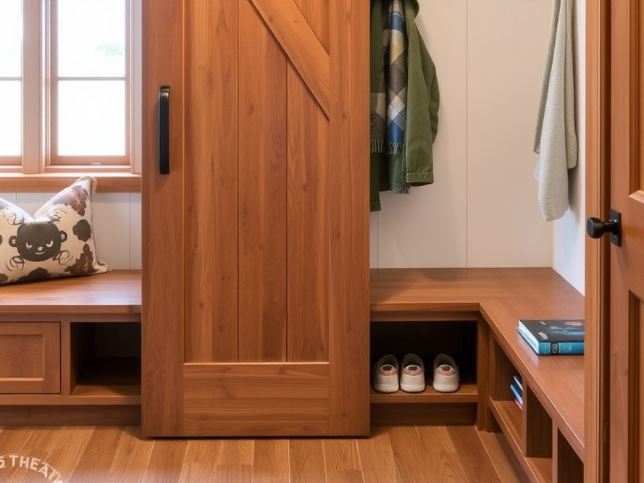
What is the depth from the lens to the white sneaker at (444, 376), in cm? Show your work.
Edges: (445, 354), (445, 393)
Physical size parallel to the image plane ≈ 13.9 cm
Apparent size = 393 - 354 = 39 px
Focal length ≈ 970 px
Depth = focal length · physical size / apparent size = 970 · 13.9 / 39 = 345.7 cm
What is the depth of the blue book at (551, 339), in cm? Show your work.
Edges: (517, 331), (584, 331)
Physical size parallel to the image plane ≈ 19.7 cm
Apparent size = 584 - 517 = 67 px
Depth = focal length · physical size / apparent size = 970 · 19.7 / 67 = 285.2 cm
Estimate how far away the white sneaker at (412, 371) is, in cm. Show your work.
Edges: (412, 353), (411, 393)
Physical size parallel to the image plane ≈ 14.2 cm
Apparent size = √((412 - 411)² + (393 - 353)²) = 40 px
Depth = focal length · physical size / apparent size = 970 · 14.2 / 40 = 344.4 cm
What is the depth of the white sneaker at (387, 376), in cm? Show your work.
Edges: (387, 354), (387, 393)
Physical size parallel to the image plane ≈ 14.0 cm
Apparent size = 393 - 354 = 39 px
Depth = focal length · physical size / apparent size = 970 · 14.0 / 39 = 348.2 cm
